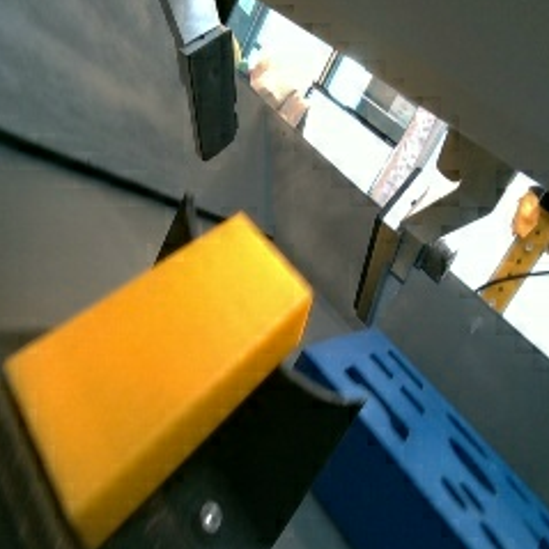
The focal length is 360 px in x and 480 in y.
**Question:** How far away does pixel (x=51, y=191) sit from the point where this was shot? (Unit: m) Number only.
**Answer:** 0.268

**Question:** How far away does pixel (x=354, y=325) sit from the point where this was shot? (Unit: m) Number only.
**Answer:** 0.570

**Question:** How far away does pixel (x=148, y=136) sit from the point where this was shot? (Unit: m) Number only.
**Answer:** 0.394

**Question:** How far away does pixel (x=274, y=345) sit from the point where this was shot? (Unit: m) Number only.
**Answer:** 0.143

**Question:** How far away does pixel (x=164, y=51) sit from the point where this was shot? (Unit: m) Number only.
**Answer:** 0.441

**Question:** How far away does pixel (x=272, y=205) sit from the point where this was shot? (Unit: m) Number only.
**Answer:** 0.653

